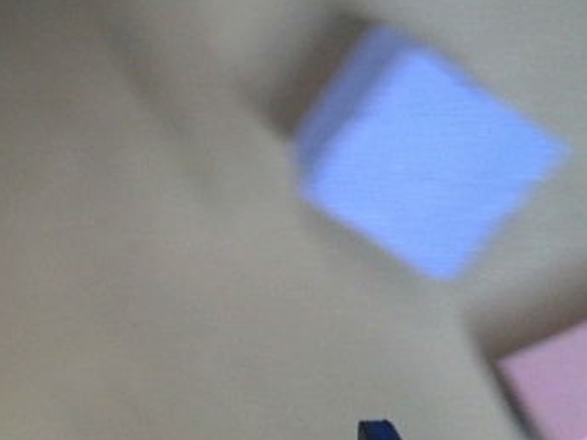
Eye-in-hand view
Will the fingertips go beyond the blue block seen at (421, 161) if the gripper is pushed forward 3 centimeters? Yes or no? no
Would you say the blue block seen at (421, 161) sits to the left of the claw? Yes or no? no
